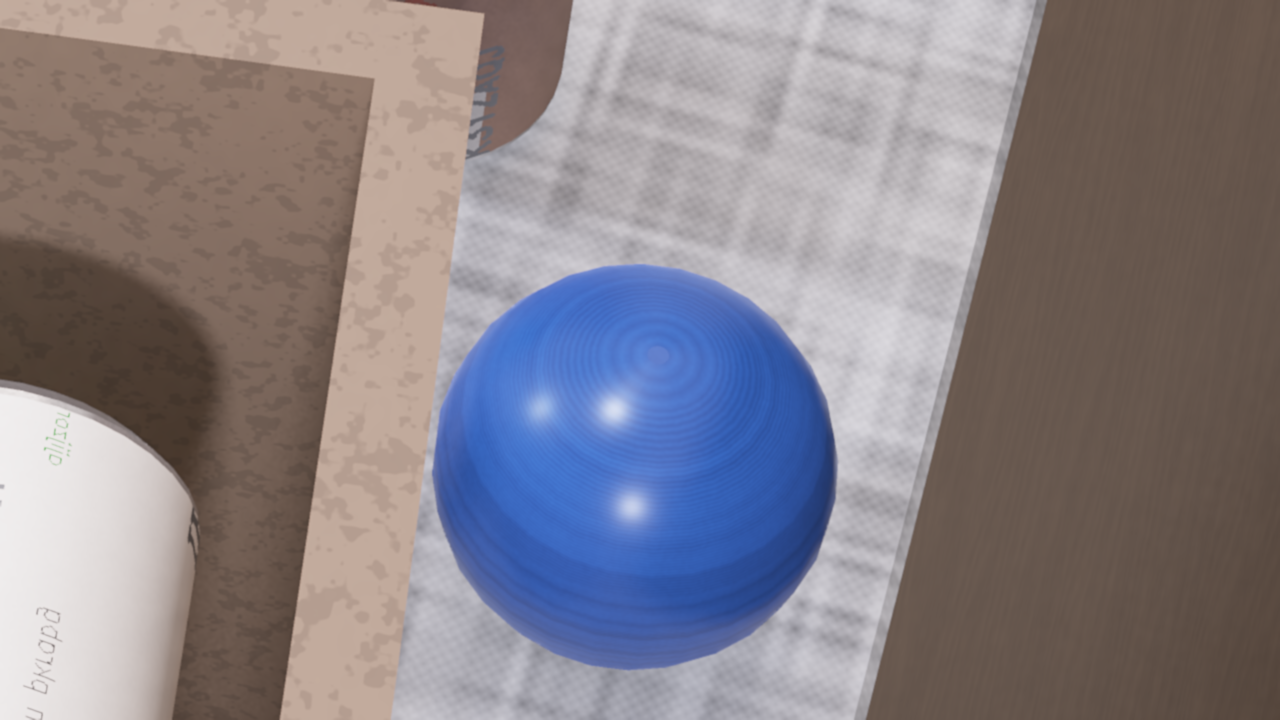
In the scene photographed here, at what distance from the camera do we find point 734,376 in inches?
28.94

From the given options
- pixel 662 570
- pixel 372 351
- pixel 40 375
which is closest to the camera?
pixel 372 351

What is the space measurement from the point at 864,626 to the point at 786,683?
0.060 ft

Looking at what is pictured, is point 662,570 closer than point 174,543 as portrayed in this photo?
No

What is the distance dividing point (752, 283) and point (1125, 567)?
0.910m

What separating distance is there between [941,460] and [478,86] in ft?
3.081

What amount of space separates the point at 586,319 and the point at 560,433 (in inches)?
0.81

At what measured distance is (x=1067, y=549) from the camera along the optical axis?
1.717m

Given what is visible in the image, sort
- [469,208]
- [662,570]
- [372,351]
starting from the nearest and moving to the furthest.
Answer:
1. [372,351]
2. [662,570]
3. [469,208]

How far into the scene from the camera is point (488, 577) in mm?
745

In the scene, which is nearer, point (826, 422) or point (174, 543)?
point (174, 543)

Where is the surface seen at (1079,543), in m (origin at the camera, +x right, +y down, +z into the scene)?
(0.164, 0.068, 1.719)

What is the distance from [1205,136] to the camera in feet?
6.008

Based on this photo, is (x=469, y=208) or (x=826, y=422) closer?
(x=826, y=422)

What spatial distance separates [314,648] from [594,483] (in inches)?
8.26

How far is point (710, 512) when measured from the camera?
730mm

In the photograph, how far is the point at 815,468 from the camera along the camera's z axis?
744mm

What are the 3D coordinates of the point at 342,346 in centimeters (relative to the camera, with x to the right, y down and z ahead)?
(-3.5, -0.2, 54.3)

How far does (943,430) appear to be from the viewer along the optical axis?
174.0cm

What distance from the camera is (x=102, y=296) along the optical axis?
61.0 centimetres

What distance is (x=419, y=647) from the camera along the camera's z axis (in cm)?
77.5

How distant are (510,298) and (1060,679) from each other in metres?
0.896

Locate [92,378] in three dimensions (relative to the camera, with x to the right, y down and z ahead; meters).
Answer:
(-0.074, 0.003, 0.626)
